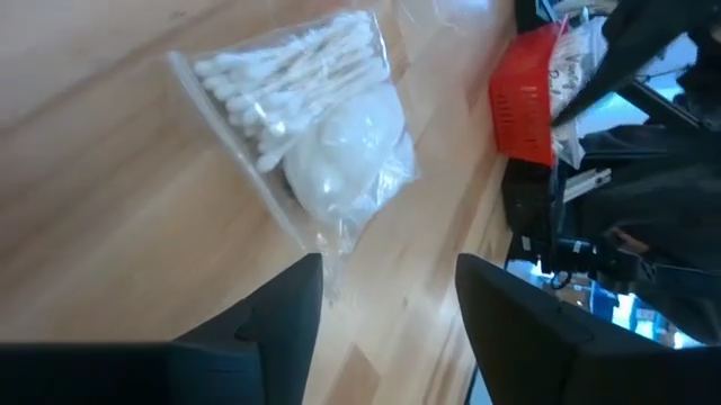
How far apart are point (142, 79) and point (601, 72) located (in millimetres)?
168

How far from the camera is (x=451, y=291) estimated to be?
32.4 centimetres

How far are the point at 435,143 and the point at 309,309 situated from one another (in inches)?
8.37

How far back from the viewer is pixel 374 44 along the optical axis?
0.542 ft

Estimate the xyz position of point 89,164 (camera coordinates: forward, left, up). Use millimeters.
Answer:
(95, 72, 11)

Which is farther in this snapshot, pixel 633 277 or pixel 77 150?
pixel 633 277

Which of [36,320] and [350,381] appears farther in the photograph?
[350,381]

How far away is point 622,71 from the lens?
0.474 ft

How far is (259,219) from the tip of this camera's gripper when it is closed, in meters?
0.062

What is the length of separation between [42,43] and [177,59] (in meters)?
0.033

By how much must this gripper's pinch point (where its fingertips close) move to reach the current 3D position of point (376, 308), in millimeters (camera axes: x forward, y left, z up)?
(111, 2, -43)

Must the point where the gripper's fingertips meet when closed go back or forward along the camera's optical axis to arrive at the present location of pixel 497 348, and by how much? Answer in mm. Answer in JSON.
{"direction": "back", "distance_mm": 29}

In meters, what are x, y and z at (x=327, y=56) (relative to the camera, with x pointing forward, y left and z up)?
(0.147, 0.014, 0.060)

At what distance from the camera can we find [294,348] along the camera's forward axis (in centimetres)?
7.3

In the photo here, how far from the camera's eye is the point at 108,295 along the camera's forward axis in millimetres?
101

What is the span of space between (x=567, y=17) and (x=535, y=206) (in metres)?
0.214

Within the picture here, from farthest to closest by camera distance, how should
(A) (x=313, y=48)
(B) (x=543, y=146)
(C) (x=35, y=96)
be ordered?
(B) (x=543, y=146) > (A) (x=313, y=48) > (C) (x=35, y=96)

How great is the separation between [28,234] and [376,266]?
6.32 inches

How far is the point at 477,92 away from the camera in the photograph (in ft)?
1.129

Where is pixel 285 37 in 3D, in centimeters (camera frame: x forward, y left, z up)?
(14.3, 3.0, 6.6)

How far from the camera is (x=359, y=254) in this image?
0.662ft

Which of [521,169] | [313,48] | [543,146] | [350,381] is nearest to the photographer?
[313,48]

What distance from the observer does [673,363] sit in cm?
4.1

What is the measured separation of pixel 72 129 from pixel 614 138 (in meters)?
0.668

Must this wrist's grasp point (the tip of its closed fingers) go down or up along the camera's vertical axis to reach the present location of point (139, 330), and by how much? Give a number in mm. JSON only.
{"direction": "down", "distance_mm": 18}

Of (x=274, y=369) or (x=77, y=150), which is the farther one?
(x=77, y=150)

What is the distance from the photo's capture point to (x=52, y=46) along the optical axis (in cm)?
8.7
